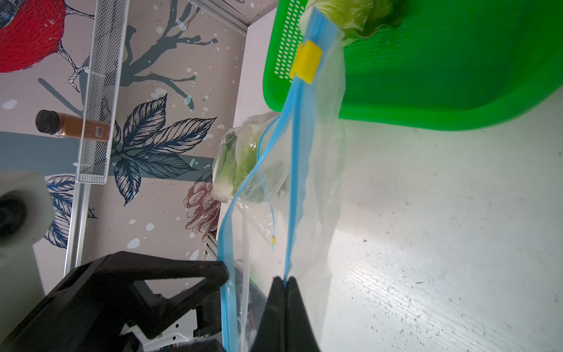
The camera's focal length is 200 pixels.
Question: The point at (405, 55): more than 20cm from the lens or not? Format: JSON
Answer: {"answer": true}

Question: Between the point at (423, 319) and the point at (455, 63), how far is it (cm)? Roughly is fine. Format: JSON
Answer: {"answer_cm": 31}

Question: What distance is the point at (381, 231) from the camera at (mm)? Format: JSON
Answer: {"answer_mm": 299}

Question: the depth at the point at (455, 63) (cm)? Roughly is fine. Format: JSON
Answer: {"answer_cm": 25}

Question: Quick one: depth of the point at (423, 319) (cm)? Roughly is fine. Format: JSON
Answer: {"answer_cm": 25}

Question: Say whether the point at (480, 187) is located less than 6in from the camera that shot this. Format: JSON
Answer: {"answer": false}

